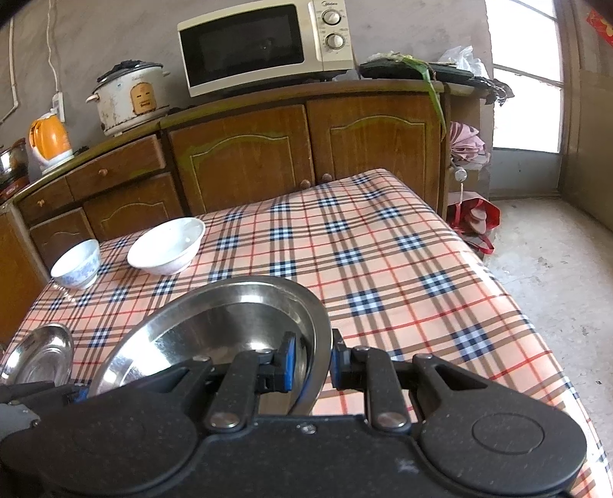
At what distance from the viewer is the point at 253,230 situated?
532mm

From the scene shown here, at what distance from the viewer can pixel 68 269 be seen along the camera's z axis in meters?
0.458

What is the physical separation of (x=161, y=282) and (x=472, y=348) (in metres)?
0.469

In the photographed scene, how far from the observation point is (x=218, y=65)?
1.993 feet

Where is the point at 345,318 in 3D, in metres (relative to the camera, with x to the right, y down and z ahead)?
(0.044, 0.059, 0.335)

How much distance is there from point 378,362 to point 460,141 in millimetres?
1011

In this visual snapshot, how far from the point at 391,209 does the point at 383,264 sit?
16.3 cm

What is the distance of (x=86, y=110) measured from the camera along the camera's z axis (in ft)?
2.957

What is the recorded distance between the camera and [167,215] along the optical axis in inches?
30.80

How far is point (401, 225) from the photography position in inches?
18.48

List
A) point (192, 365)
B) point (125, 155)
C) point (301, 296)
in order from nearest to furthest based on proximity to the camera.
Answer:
point (192, 365) → point (301, 296) → point (125, 155)

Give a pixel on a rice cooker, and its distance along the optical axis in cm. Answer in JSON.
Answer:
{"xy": [130, 100], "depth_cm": 67.7}

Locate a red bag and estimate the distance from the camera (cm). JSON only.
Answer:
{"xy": [475, 222], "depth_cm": 98.9}

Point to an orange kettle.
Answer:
(50, 142)

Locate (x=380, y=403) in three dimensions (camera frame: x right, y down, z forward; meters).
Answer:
(0.017, 0.032, 0.061)

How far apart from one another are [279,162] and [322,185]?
0.137 meters

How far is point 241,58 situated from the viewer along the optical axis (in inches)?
23.69

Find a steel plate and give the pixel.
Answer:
(38, 356)

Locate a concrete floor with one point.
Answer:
(556, 268)

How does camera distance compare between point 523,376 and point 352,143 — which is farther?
point 352,143

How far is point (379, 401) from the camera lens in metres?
0.062

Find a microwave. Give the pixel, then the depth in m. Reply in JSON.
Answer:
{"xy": [264, 46], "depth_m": 0.586}

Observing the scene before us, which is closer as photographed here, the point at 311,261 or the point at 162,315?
the point at 162,315
